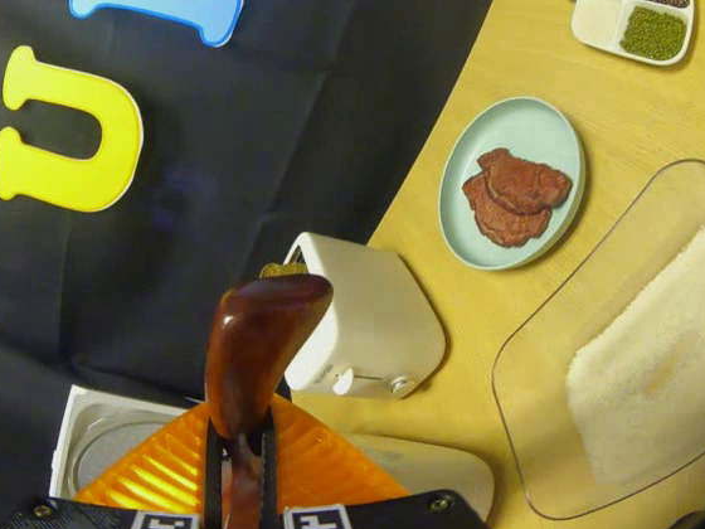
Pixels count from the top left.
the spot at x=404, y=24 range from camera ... 0.554 m.
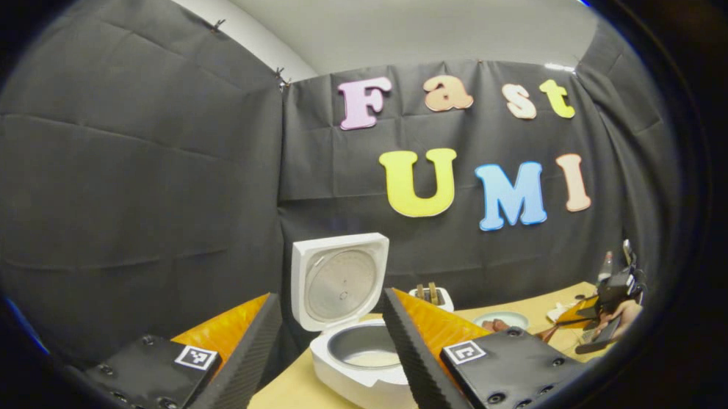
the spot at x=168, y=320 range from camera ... 0.460 m.
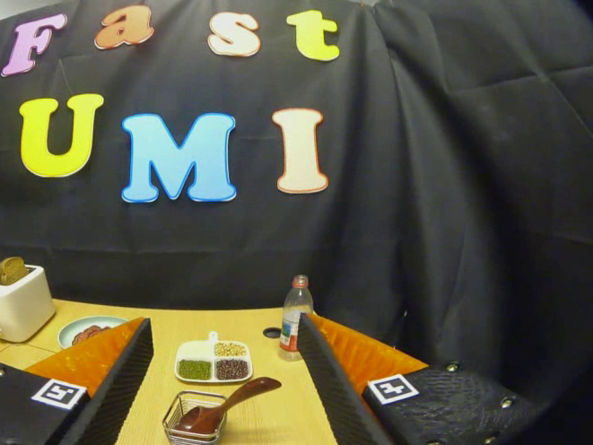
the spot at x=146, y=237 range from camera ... 0.797 m.
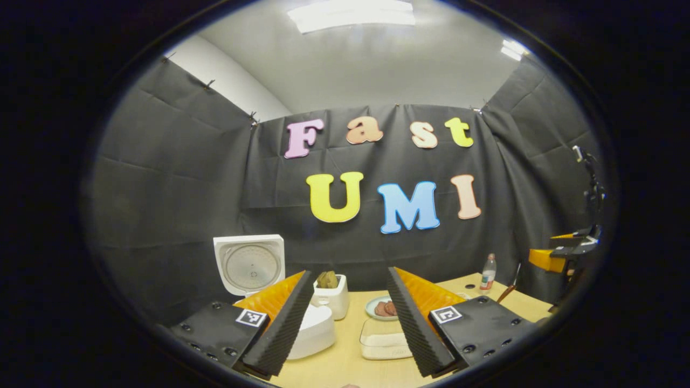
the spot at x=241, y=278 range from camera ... 0.460 m.
